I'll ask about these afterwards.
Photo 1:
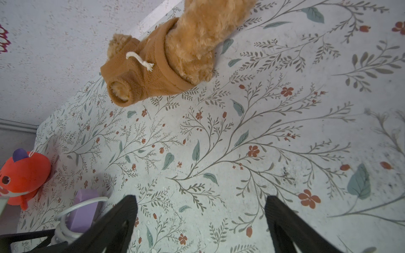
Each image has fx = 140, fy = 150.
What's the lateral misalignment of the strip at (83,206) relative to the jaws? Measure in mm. left by 226
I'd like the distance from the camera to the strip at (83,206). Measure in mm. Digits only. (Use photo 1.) 271
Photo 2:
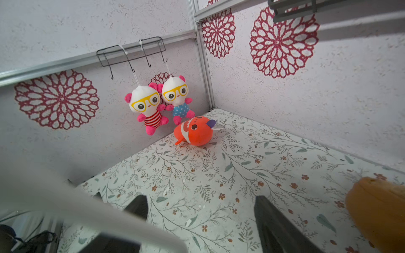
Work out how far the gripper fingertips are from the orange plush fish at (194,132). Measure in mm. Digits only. 396
